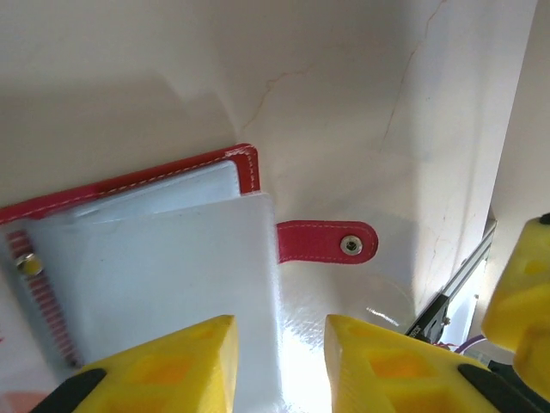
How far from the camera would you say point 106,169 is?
0.097m

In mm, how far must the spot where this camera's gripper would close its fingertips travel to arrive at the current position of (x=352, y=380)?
33

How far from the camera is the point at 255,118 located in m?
0.131

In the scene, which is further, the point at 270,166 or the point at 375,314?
the point at 375,314

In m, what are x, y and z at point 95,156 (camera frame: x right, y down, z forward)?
(-0.050, -0.014, 0.094)

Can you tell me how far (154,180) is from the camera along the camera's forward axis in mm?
107

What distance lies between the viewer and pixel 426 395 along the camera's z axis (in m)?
0.057

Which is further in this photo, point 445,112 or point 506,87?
point 506,87

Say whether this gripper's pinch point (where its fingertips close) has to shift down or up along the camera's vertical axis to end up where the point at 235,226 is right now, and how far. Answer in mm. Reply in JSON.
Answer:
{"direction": "up", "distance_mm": 27}

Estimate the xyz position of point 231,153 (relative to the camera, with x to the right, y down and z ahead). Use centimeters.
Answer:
(-1.6, -1.9, 12.5)

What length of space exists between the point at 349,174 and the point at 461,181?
0.704 feet

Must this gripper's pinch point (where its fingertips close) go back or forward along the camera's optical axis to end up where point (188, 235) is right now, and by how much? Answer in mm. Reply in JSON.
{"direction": "forward", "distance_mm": 20}

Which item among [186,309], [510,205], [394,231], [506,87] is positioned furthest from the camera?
[510,205]

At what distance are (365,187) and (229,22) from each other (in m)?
0.127

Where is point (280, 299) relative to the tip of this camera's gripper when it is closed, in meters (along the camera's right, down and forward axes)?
(0.001, 0.014, 0.081)

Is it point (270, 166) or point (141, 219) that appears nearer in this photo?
point (141, 219)

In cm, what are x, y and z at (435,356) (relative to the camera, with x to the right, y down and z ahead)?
(3.2, 3.0, 6.7)

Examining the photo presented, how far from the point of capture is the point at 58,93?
0.084m

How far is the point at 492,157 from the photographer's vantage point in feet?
1.341

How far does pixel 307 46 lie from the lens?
0.459 ft

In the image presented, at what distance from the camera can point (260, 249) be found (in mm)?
142

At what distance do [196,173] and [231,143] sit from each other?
0.91 inches

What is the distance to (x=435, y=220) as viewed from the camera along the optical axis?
316mm

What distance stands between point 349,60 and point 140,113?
0.350 ft

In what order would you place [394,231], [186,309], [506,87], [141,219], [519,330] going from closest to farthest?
[519,330], [141,219], [186,309], [394,231], [506,87]

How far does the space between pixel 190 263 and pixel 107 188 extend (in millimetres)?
37

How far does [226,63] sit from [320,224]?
0.257 feet
